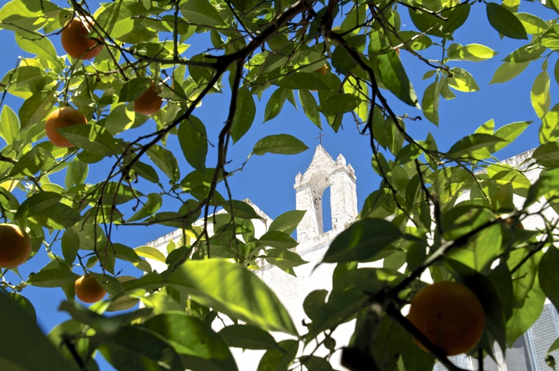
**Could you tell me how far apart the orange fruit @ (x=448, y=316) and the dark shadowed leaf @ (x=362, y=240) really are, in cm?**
10.2 cm

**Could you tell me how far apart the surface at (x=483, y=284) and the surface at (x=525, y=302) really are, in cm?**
13.5 cm

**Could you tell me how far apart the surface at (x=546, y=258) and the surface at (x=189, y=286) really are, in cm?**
38.6 cm

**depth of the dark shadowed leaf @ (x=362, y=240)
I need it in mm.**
747 mm

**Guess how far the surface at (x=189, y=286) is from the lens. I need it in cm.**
65.3 cm

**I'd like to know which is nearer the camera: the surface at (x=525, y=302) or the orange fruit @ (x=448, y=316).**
the orange fruit @ (x=448, y=316)

